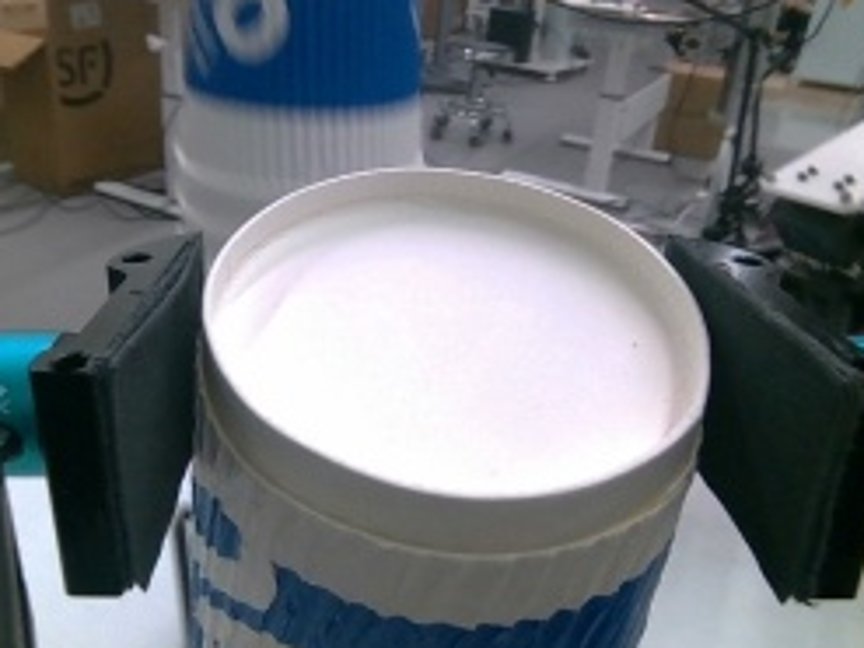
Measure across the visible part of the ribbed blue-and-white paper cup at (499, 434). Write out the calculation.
Actual span ≈ 5.3 cm
Edges: (201, 434), (697, 434)
Apparent span = 697 - 201 = 496 px
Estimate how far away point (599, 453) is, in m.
0.079
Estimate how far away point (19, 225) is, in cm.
237.3
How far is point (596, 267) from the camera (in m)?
0.105
